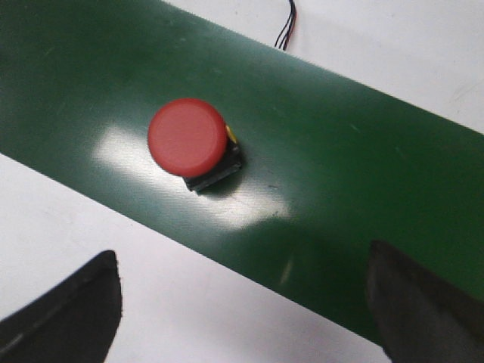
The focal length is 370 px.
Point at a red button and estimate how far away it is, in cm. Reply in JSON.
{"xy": [187, 132], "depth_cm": 17.2}
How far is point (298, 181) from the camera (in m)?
0.24
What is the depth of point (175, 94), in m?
0.25
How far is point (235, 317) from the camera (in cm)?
29.8
